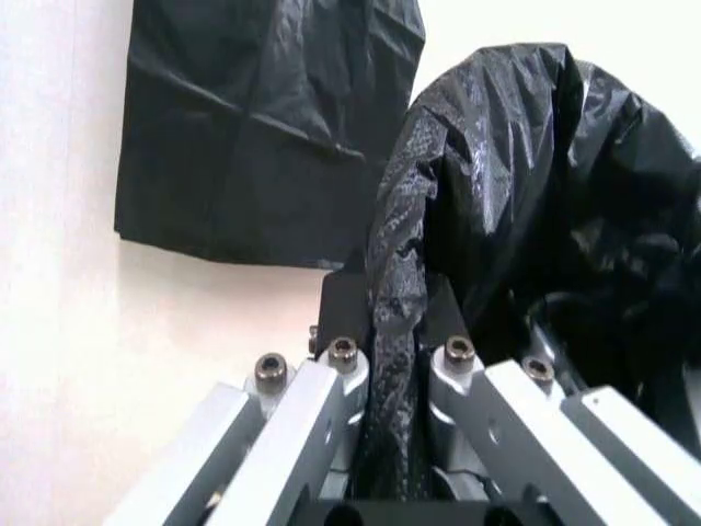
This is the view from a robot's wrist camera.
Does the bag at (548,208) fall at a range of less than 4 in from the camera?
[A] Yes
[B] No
B
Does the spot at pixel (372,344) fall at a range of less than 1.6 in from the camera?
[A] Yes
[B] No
B
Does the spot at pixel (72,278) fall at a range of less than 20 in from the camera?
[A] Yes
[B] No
A
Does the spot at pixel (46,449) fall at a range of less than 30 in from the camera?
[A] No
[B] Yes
B
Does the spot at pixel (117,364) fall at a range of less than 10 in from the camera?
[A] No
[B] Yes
A
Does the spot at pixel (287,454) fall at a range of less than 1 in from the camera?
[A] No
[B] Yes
A
